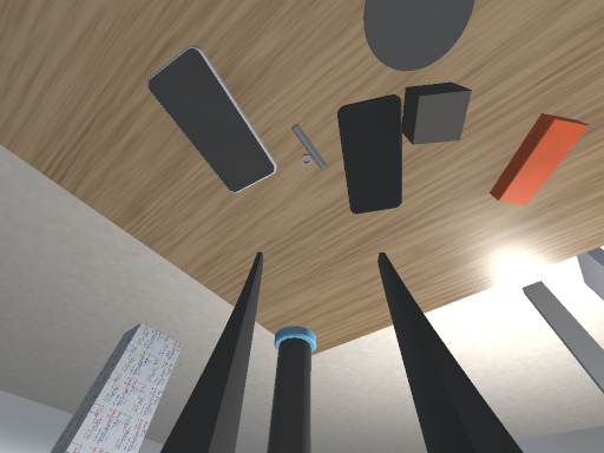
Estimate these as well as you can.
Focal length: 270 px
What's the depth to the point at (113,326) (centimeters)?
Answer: about 209.7 cm
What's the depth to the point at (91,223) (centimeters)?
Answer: about 150.4 cm
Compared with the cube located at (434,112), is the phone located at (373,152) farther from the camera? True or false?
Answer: true
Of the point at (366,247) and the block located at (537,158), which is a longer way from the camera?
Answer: the point at (366,247)
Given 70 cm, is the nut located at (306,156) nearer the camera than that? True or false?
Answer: true
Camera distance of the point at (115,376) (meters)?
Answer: about 1.746 m
